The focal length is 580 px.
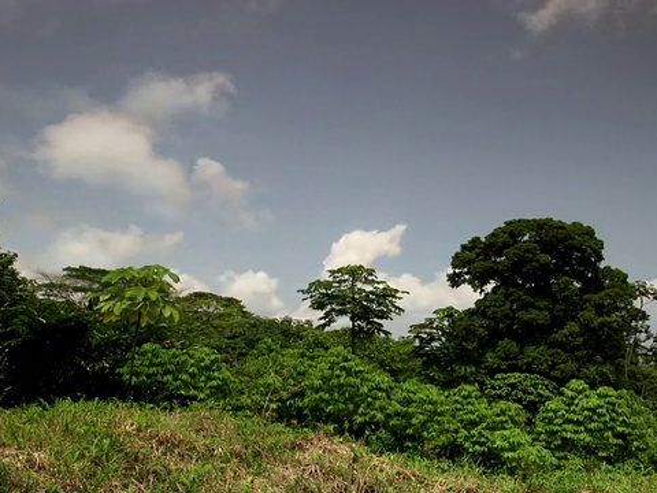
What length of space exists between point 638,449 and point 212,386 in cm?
1020

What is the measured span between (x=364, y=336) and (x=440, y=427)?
220 inches

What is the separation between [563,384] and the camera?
1666cm

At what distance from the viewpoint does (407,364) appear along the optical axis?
645 inches

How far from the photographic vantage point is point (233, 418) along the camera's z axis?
23.6ft

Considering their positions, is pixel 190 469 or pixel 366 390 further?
pixel 366 390

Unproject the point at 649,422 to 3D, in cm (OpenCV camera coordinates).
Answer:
(922, 506, 1605)

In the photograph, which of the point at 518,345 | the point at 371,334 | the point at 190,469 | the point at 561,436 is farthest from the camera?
the point at 518,345

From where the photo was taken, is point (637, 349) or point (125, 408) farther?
point (637, 349)

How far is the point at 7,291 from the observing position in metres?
16.4

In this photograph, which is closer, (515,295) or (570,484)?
(570,484)

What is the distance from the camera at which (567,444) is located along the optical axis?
12.2 m

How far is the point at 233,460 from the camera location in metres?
5.44

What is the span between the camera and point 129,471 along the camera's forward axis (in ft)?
15.9

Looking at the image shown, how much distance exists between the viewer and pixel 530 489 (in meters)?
6.12

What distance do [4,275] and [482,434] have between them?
13.7m

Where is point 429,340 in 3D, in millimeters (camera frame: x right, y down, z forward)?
(2918, 2719, 16626)

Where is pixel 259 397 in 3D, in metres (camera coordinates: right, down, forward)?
(-0.97, 2.15, 8.34)

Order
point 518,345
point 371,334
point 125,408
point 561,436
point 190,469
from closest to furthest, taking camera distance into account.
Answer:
1. point 190,469
2. point 125,408
3. point 561,436
4. point 371,334
5. point 518,345

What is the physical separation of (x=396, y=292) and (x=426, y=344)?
300cm

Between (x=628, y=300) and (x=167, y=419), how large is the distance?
16.2 meters

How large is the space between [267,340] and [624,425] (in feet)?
26.7

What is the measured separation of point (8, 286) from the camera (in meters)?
16.7
